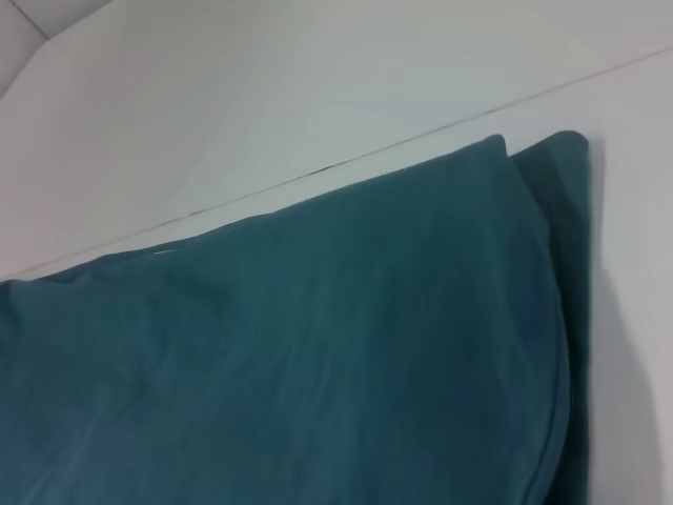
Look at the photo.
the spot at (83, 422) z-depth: 38 centimetres
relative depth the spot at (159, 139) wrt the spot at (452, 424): 35 centimetres
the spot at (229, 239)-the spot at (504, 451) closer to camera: The spot at (504, 451)
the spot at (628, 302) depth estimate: 25 centimetres
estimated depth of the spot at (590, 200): 29 centimetres
